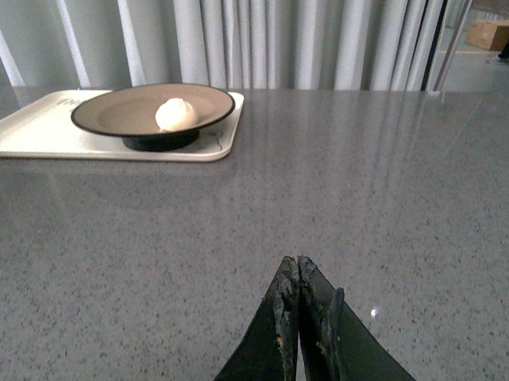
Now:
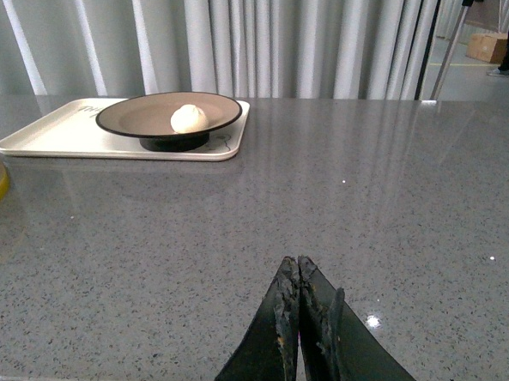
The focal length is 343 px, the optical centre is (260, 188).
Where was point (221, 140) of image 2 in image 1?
[213, 137]
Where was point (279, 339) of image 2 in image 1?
on the gripper
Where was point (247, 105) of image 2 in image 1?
[241, 97]
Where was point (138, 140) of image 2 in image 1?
[119, 139]
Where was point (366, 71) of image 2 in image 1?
[368, 61]
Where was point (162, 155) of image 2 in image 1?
[146, 156]
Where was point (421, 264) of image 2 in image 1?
[442, 288]
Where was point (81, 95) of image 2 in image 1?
[62, 86]
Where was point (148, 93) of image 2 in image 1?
[134, 84]
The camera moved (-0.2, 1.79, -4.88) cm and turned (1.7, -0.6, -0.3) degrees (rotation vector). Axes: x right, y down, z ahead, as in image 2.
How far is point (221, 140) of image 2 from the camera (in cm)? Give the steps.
Match in image 1: (213, 137)
Lens distortion: small
With the camera's turn undone = (213, 137) rotated by (-1.7, 0.6, 0.3) degrees = (217, 147)
Disparity in y = 147 − 140 = 7 px, too small to triangulate
Depth by eye ≈ 56.5 cm
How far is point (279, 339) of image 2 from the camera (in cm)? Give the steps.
Match in image 1: it moves with the camera, so can't triangulate
Depth by eye ≈ 6.6 cm
